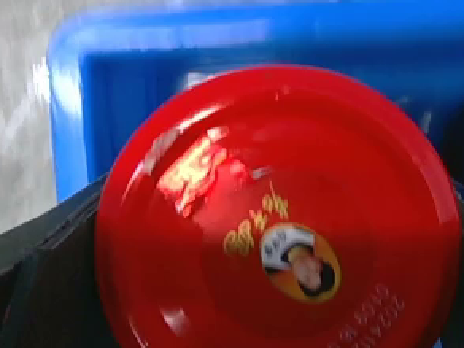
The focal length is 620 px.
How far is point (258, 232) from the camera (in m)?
0.107
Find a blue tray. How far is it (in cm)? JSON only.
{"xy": [428, 75], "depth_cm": 24.6}
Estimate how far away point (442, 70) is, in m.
0.245
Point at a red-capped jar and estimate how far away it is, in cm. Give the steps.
Pixel: (278, 226)
Edge pixels: (96, 248), (458, 248)
Size in the image = 458 - 96 = 362 px
Physical size ~ 6.4 cm
Distance from the camera = focal length * physical size / size in the image = 620 * 6.4 / 362 = 11.0 cm
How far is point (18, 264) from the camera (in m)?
0.087
